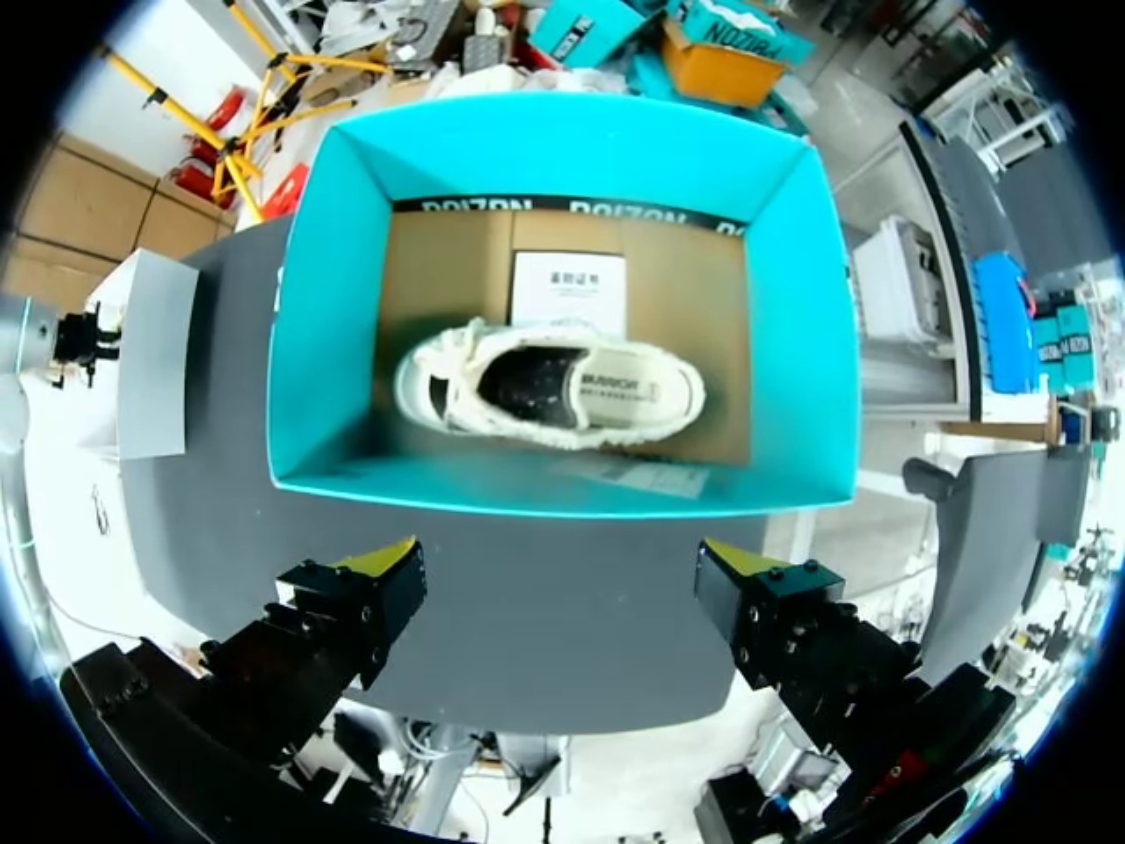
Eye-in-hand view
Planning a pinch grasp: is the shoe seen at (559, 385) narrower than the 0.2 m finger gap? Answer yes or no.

Yes

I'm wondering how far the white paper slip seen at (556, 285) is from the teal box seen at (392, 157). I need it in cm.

Around 21 cm

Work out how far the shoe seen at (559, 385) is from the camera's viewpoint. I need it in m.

Around 0.26 m

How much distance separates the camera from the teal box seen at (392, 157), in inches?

Around 10 in

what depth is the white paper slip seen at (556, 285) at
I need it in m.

Around 0.35 m

